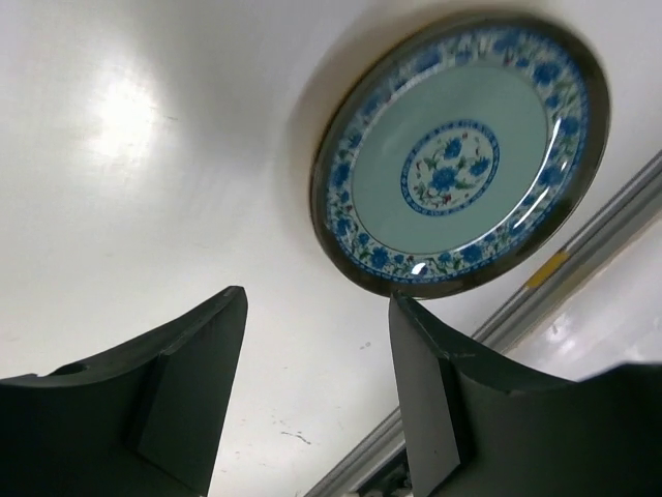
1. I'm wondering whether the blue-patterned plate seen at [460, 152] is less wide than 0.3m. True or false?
True.
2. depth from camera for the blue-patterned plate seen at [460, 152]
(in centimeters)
It's 20.2cm away.
